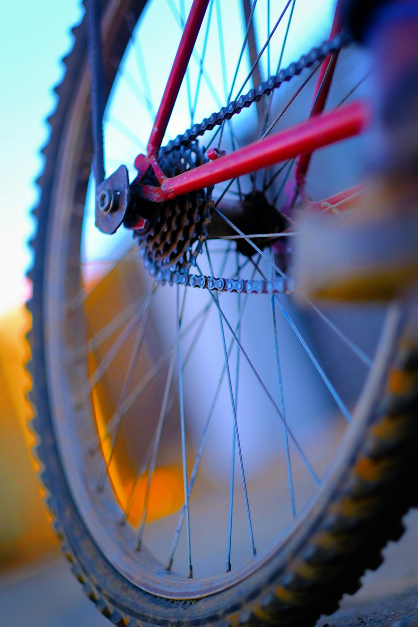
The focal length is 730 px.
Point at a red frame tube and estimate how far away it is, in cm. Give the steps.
Location: (266, 151)
Edges: (146, 197), (366, 114)
Span in pixels = √((366 - 146)² + (197 - 114)²) = 235 px
Actual span ≈ 16.0 cm
Distance = focal length · actual span / span in pixels = 730 · 16.0 / 235 = 49.7 cm
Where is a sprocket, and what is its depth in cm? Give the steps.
Location: (178, 217)
Edges: (168, 268), (193, 141)
Span in pixels = √((193 - 168)² + (268 - 141)²) = 129 px
Actual span ≈ 12.0 cm
Distance = focal length · actual span / span in pixels = 730 · 12.0 / 129 = 67.9 cm
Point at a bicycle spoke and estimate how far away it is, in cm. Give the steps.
Location: (234, 446)
Edges: (230, 569), (238, 296)
Span in pixels = √((238 - 230)² + (569 - 296)²) = 273 px
Actual span ≈ 23.9 cm
Distance = focal length · actual span / span in pixels = 730 · 23.9 / 273 = 63.9 cm
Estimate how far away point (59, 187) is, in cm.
86.1
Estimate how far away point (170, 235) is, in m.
0.686
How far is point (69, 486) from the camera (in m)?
0.796
